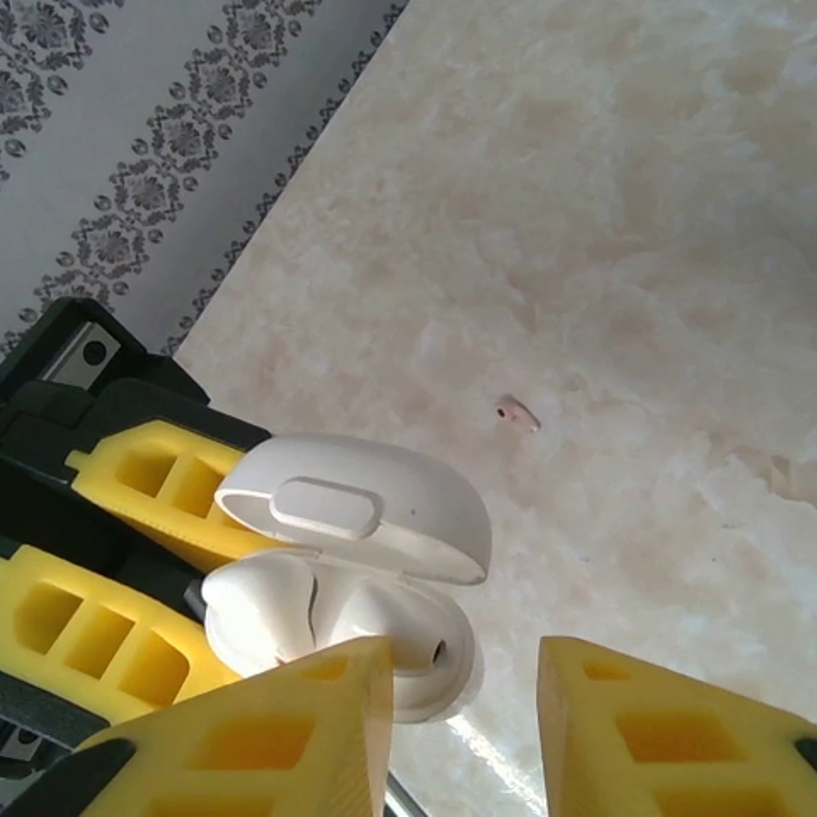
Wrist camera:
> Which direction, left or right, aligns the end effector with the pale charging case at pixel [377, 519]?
My answer: left.
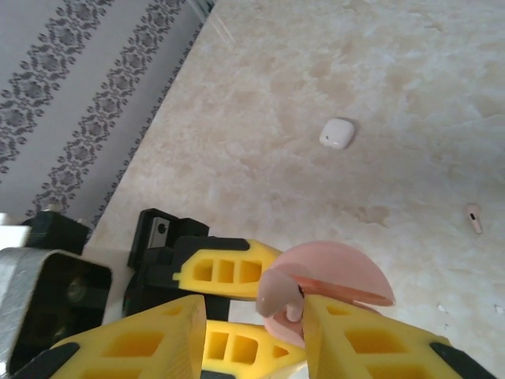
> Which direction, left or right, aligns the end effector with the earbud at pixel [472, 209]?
My answer: right.
